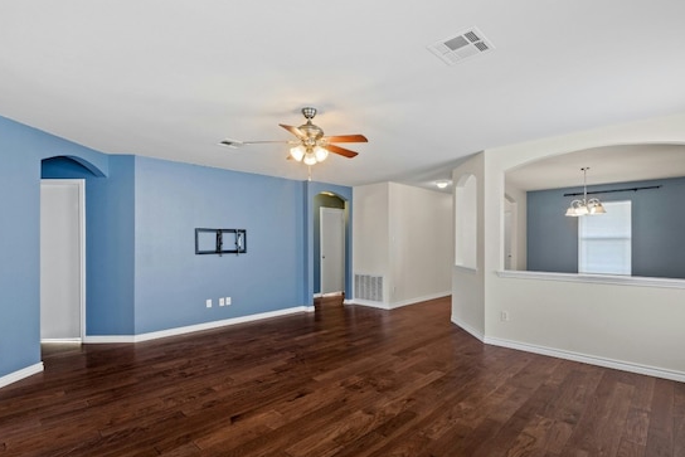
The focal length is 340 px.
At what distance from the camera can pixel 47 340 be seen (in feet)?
16.3

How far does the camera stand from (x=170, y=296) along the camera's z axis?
5.21 m

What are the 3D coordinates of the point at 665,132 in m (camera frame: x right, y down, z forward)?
(3.19, -0.94, 3.21)

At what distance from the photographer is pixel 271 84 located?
2.74m

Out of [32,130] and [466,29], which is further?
[32,130]

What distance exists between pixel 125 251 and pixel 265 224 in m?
2.16

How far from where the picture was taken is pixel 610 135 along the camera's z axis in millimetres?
3516

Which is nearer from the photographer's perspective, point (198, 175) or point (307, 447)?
point (307, 447)

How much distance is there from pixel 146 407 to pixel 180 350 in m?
1.57

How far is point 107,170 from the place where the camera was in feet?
16.3

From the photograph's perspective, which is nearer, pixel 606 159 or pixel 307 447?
pixel 307 447

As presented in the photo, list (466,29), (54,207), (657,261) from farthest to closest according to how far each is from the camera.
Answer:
1. (657,261)
2. (54,207)
3. (466,29)

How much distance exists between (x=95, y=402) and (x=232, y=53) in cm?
308

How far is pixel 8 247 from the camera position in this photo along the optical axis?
3.62 metres

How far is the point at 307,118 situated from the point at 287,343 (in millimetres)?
2973

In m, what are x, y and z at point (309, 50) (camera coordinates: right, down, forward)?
(-0.20, -1.12, 2.25)

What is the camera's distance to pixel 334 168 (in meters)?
5.68

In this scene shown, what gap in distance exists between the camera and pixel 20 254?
147 inches

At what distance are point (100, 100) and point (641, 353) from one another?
566 cm

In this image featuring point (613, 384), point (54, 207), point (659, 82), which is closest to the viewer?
point (659, 82)

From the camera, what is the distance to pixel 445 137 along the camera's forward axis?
13.1 feet

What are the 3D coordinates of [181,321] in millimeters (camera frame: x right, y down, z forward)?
(-2397, 1416, 5293)

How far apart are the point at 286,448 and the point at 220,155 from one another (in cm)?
389
